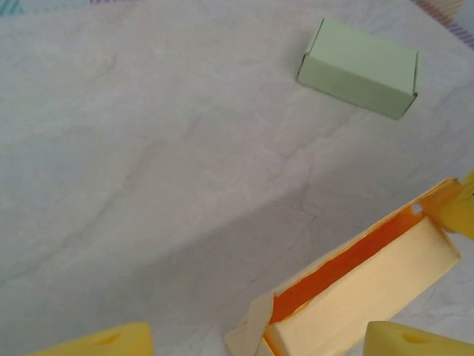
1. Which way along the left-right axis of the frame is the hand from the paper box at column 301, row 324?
left
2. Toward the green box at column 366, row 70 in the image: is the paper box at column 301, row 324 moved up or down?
up
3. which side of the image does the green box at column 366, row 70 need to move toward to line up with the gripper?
left
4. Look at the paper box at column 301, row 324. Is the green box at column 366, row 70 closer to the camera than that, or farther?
farther
